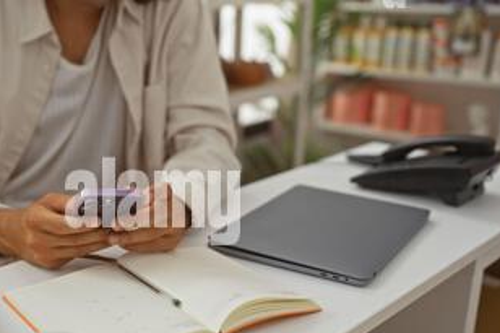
[request] which one is more distant the black office telephone at [434, 168] or the open notebook at [153, 304]
Reply in plain English.
[reply] It's the black office telephone.
[request] What's the z-distance of the laptop at [325, 234] from the camera? Reply in plain English.
[reply] The depth is 123 cm.
